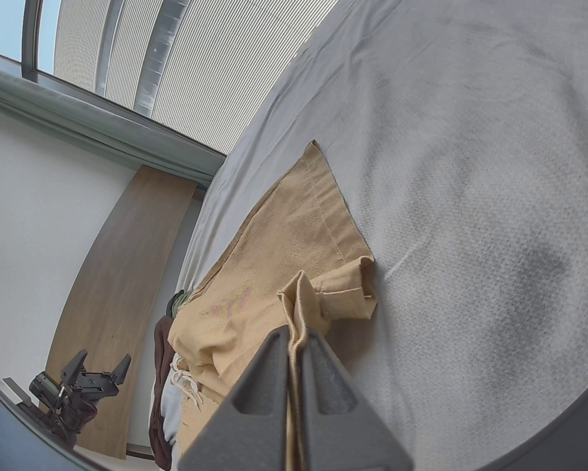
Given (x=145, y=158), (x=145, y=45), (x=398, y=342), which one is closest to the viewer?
(x=398, y=342)

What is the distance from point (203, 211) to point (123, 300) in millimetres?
600

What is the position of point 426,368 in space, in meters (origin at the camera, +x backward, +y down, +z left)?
(-0.082, 0.060, -0.058)

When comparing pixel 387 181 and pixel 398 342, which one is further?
pixel 387 181

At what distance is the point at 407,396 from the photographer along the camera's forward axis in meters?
0.08

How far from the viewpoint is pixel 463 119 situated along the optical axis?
96 mm

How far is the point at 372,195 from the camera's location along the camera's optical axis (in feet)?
0.48

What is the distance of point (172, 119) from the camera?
1.06 meters

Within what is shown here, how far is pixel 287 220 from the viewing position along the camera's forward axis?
217 mm

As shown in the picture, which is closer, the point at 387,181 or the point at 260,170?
the point at 387,181

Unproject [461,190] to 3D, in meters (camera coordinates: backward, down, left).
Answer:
(-0.091, -0.020, -0.082)

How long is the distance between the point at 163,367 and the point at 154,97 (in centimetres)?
125.9

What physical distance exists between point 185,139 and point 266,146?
37.89 inches

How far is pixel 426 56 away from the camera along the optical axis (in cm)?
13.0

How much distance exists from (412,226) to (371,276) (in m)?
0.04

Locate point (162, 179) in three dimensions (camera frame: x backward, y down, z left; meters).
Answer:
(-1.233, -0.336, 0.829)

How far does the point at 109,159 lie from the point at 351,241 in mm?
1656

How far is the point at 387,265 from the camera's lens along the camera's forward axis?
119 millimetres

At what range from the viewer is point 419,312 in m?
0.10

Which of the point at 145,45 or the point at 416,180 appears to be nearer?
the point at 416,180

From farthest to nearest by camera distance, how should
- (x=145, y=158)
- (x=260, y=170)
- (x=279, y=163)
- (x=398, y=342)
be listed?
1. (x=145, y=158)
2. (x=260, y=170)
3. (x=279, y=163)
4. (x=398, y=342)

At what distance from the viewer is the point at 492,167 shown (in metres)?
0.08

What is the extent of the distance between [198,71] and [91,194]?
921 millimetres
